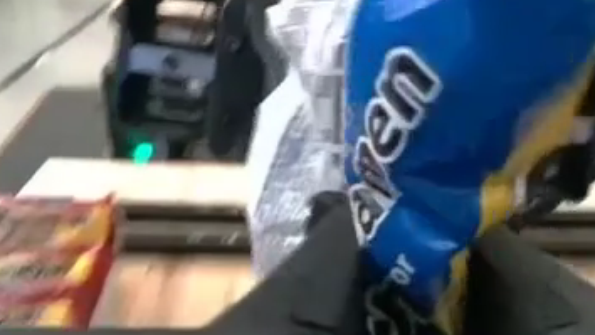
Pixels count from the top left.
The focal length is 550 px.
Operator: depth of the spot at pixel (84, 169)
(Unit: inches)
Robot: Roughly 28.9 inches.
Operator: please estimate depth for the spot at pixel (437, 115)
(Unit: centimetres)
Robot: The camera is 7.2 centimetres from the spot at pixel (437, 115).
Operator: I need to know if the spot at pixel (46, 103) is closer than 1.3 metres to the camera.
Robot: no
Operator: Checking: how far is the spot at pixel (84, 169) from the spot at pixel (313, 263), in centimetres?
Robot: About 71.3 centimetres.
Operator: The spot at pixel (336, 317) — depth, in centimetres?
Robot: 6.3 centimetres.
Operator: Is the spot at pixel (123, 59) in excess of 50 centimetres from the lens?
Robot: no
